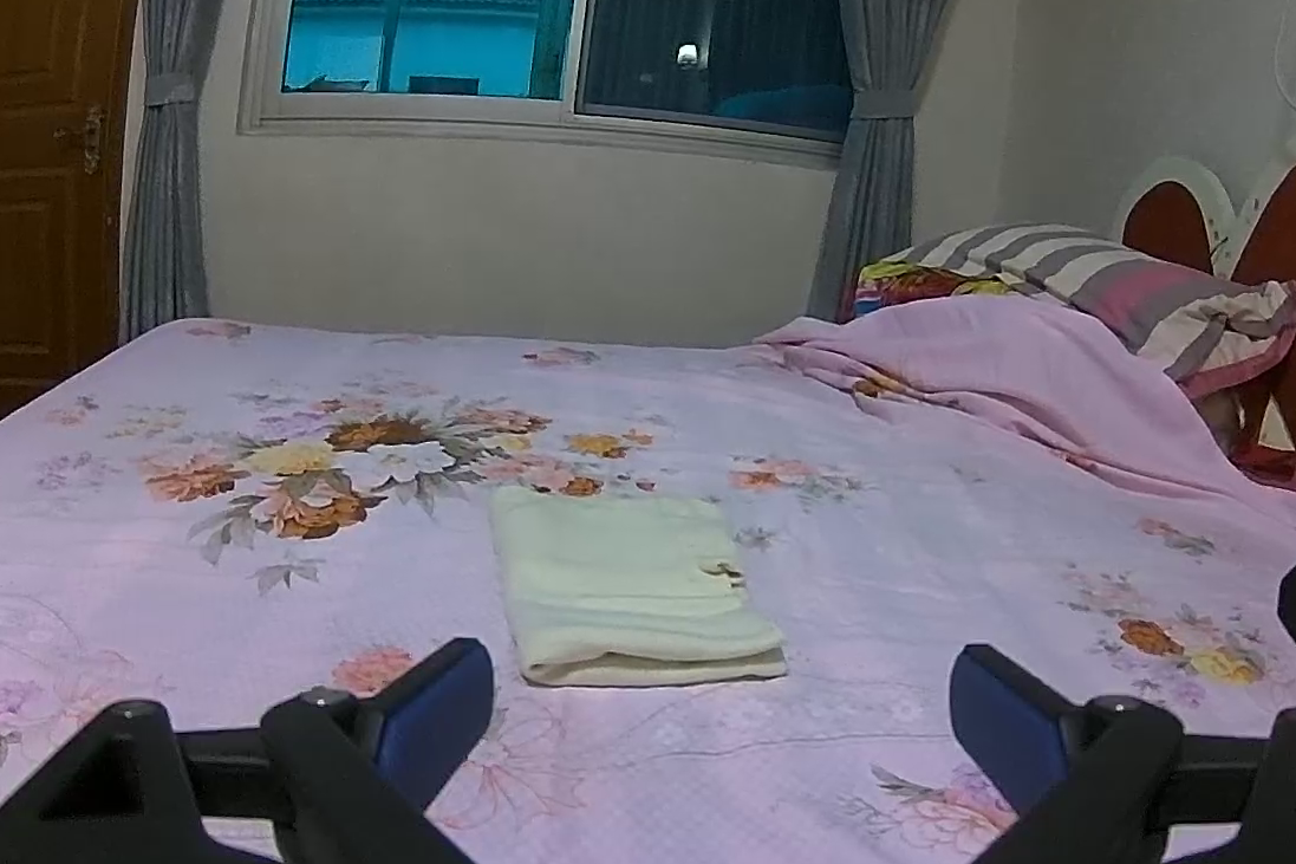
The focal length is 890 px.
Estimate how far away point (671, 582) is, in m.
0.67
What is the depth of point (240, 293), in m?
2.03
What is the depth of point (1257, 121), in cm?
135.2
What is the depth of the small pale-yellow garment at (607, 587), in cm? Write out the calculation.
Actual size ≈ 18.6 cm
Opposite edges: (501, 587), (743, 587)
Apparent size = 743 − 501 = 242 px
Distance = focal length × actual size / apparent size = 890 × 18.6 / 242 = 68.4 cm
